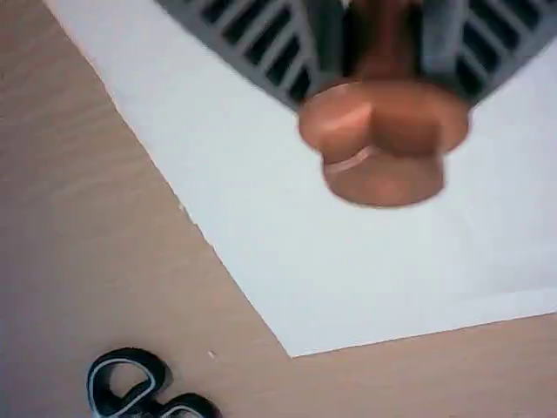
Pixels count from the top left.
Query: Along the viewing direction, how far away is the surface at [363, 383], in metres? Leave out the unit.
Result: 0.252
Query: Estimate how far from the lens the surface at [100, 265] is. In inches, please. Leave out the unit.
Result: 9.9
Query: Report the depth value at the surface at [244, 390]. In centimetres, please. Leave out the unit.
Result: 25.1
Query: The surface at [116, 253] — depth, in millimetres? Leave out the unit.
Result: 250
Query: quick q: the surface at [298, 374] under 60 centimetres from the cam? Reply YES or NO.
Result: YES
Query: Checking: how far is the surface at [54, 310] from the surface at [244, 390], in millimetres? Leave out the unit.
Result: 130
